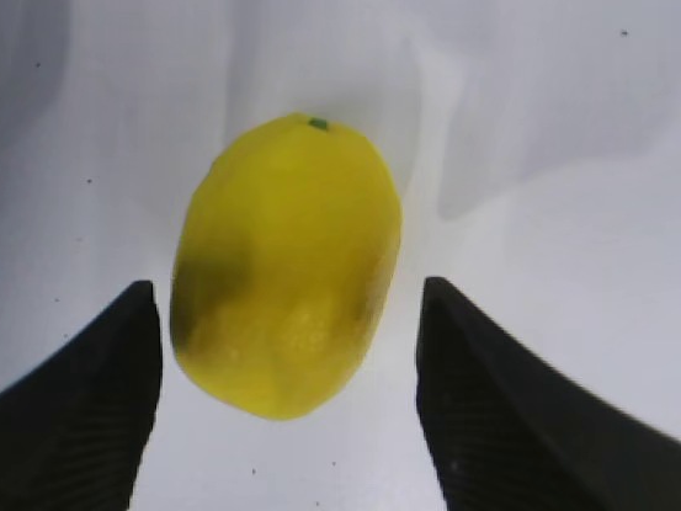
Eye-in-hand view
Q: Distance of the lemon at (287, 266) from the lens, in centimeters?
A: 11.9 cm.
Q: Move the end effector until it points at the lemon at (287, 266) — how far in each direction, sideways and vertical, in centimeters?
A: Right: 0.1 cm / up: 1.1 cm.
